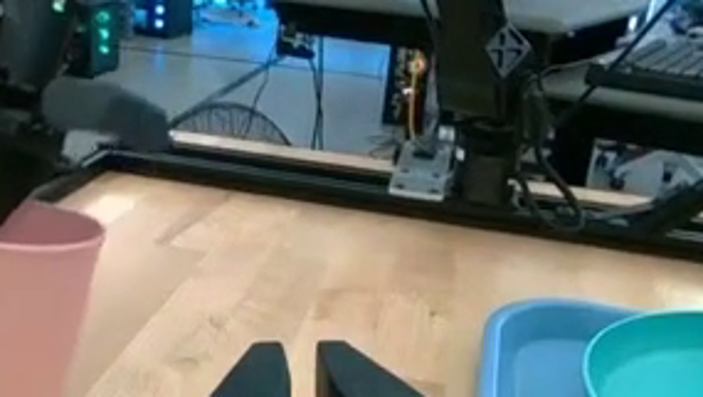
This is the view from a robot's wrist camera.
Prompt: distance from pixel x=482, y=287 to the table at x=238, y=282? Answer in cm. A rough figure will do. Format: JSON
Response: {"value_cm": 19}

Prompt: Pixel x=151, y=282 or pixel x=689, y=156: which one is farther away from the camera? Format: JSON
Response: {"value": "pixel x=689, y=156"}

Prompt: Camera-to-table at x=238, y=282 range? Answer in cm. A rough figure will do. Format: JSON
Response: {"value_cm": 61}

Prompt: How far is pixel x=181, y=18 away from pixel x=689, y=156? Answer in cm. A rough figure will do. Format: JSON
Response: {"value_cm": 459}

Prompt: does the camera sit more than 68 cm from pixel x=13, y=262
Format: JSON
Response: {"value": false}

